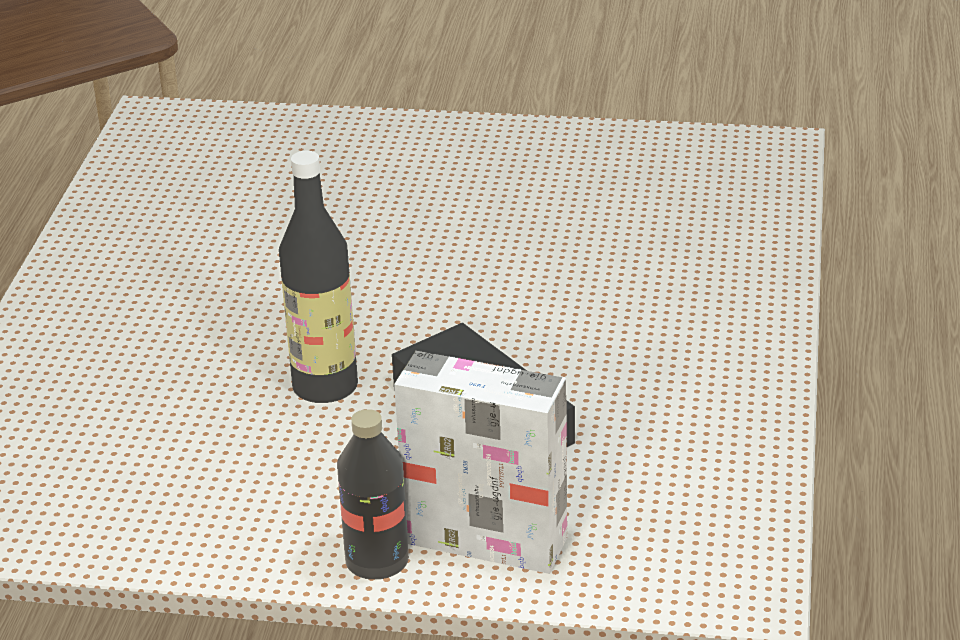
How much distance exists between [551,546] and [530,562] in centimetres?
3.0

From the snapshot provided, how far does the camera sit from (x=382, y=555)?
2130mm

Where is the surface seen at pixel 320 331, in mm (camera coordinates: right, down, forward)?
(-177, 13, 2340)

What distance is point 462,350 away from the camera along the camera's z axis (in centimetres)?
238.2

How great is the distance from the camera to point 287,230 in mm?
2302

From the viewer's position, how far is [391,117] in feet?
9.642

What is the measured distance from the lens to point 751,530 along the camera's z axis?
2.193m

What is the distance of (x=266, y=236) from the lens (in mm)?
2693

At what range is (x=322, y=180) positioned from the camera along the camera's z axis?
2.803m

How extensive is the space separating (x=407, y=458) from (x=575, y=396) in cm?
33.0

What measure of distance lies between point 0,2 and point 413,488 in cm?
190.7

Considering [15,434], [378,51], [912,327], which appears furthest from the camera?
[378,51]

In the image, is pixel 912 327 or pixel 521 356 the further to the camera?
pixel 912 327

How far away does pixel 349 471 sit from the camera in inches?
81.89

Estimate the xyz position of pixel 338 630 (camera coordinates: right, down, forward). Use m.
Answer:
(-0.204, 0.449, 3.038)

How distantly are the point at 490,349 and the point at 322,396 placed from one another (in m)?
0.199

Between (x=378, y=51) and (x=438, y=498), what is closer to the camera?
(x=438, y=498)
